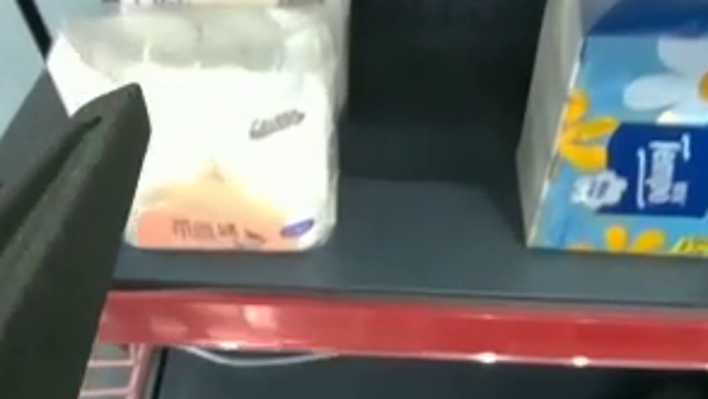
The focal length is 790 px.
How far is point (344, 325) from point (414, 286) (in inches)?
2.12

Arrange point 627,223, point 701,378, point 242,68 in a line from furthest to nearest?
point 701,378
point 627,223
point 242,68

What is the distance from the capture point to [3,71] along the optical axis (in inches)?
51.74

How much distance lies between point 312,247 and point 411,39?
0.233m

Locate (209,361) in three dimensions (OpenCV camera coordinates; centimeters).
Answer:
(-16.6, 18.7, 95.2)

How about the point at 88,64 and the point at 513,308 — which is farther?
the point at 513,308

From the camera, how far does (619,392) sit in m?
0.922

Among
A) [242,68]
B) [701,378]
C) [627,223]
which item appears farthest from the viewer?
[701,378]

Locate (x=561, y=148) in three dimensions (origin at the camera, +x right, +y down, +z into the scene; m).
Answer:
(0.125, -0.031, 0.468)

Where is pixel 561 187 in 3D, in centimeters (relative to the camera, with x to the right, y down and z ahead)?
(13.3, -0.8, 49.7)

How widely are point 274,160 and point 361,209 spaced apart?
0.384 feet

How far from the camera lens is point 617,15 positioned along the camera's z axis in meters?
0.409

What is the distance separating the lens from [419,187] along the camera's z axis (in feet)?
1.958

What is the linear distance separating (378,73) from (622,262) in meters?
0.254

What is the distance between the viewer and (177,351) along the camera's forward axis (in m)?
0.958

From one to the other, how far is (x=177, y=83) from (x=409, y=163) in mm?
217

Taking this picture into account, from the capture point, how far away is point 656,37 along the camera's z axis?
1.321 feet

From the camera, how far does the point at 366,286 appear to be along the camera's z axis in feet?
1.788

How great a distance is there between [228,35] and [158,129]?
7.0 centimetres

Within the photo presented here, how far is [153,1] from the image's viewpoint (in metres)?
0.529

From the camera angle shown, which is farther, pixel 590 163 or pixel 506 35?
pixel 506 35

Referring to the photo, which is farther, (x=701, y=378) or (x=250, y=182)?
(x=701, y=378)

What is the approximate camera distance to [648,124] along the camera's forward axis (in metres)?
0.447
